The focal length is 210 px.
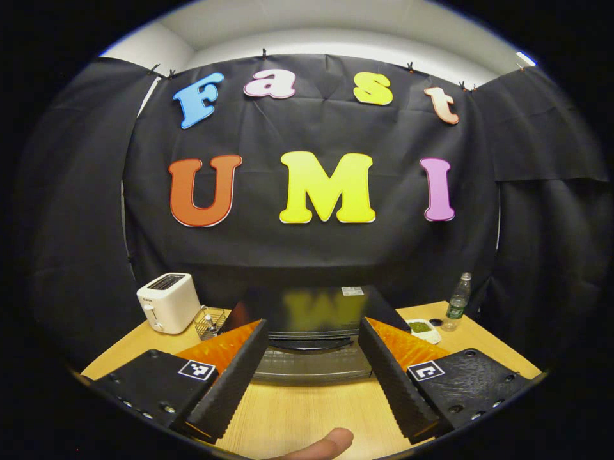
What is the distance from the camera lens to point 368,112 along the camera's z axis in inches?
26.97

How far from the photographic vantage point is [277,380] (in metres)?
0.303

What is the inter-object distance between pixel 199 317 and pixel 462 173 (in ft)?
4.069

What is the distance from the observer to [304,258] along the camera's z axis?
0.700 meters

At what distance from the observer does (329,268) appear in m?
0.701

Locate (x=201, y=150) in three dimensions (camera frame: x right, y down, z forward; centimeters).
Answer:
(-42.2, -36.0, 68.1)

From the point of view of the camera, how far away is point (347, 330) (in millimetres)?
286

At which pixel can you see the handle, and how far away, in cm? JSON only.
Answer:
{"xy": [311, 345], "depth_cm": 25.4}

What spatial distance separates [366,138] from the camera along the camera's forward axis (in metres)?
0.700

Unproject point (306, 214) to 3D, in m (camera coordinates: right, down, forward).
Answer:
(-0.001, -0.061, 0.697)

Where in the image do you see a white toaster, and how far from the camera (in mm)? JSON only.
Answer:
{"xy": [168, 303], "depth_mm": 432}

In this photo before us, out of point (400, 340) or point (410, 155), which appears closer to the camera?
point (400, 340)

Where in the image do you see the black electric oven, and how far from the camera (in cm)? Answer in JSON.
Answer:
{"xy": [311, 306], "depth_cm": 37.7}

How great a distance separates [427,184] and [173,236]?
1.037 metres

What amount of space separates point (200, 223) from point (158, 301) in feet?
1.218

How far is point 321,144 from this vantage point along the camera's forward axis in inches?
27.52

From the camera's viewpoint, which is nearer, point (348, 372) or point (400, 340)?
point (400, 340)

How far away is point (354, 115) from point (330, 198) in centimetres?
41.6

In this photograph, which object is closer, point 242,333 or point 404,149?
point 242,333

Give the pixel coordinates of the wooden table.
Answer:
(307, 415)

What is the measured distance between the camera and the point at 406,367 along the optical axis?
67mm

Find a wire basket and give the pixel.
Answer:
(210,321)
